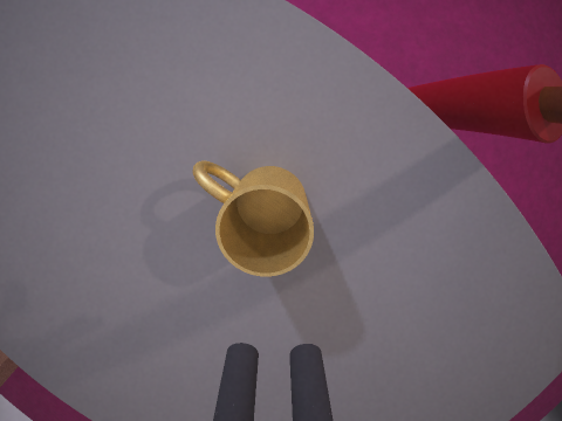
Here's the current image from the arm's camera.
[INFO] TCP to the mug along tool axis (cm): 17.9
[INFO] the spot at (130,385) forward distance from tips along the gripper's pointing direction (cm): 19.4
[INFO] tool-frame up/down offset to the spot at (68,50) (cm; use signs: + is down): -18.4
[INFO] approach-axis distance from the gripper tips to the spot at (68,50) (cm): 18.7
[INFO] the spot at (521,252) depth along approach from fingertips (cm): 17.3
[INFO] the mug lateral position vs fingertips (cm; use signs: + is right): -1.4
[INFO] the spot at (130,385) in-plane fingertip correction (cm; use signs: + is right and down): [-23.1, 29.3]
